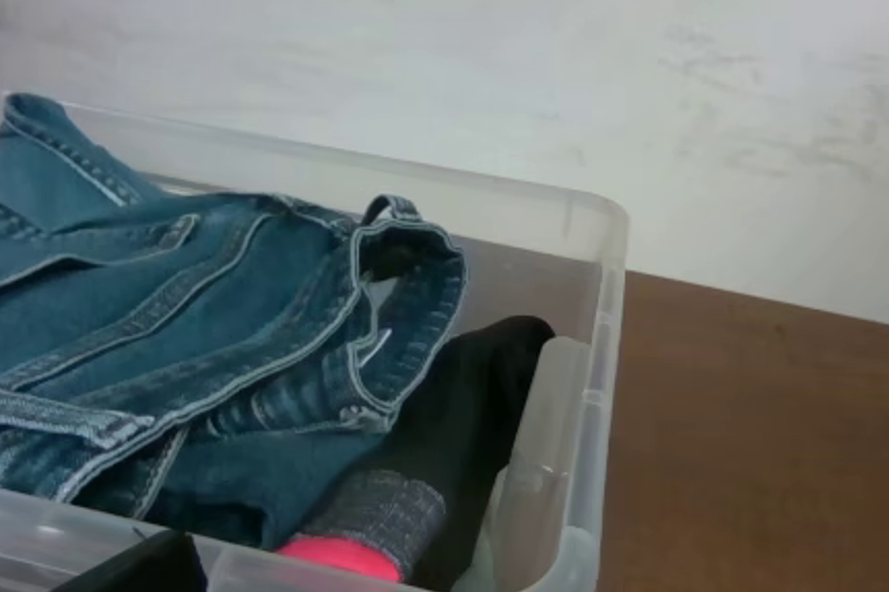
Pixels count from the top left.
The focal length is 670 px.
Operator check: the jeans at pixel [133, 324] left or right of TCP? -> left
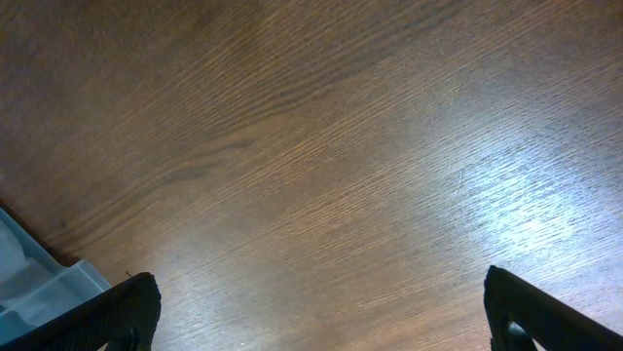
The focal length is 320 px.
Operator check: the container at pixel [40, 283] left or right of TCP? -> left
